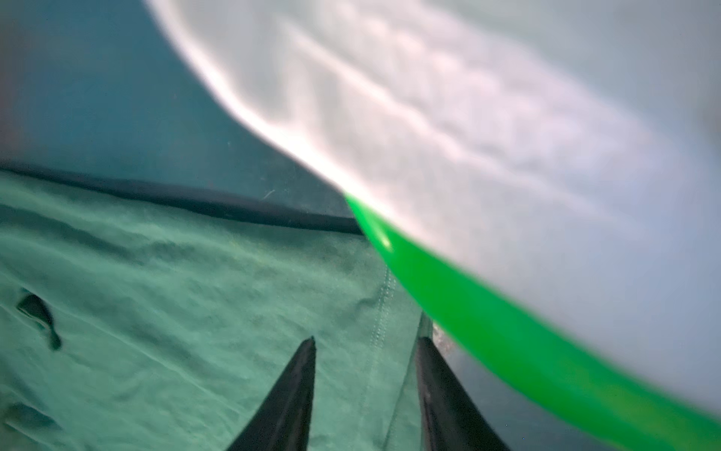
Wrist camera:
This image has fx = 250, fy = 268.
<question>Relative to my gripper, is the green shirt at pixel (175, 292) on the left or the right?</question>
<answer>Confirmed: left.</answer>
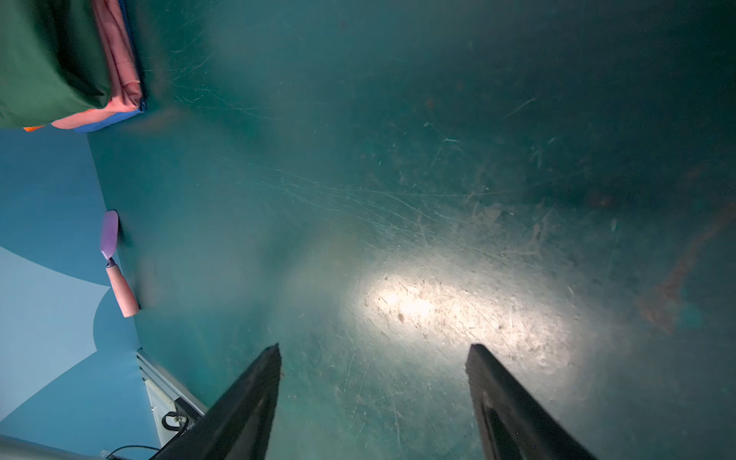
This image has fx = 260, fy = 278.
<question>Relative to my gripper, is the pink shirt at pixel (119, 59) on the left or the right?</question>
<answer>Confirmed: left.</answer>
